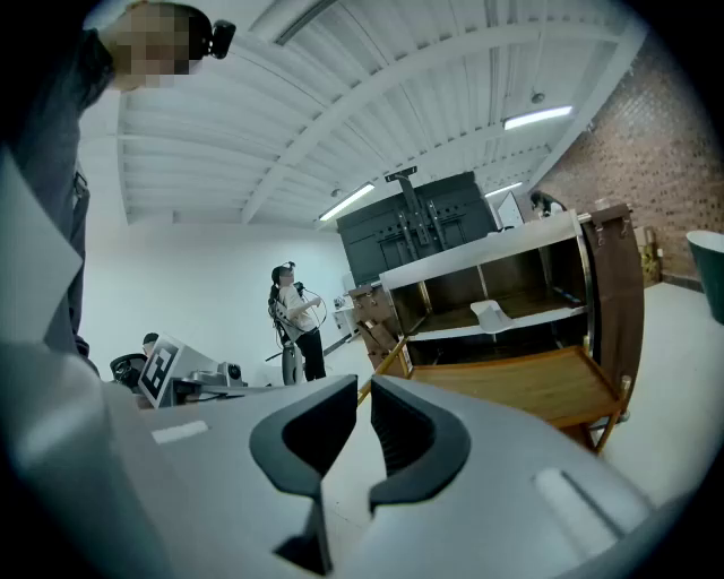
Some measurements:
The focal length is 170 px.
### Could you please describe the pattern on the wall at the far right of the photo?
The wall has a brown brick pattern.

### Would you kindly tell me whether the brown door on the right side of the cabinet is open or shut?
It is open.

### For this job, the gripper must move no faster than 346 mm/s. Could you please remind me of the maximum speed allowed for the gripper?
346 mm/s

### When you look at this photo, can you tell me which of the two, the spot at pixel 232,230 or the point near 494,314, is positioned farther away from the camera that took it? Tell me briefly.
Looks like the spot at pixel 232,230.

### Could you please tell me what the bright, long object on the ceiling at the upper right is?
It is a ceiling light.

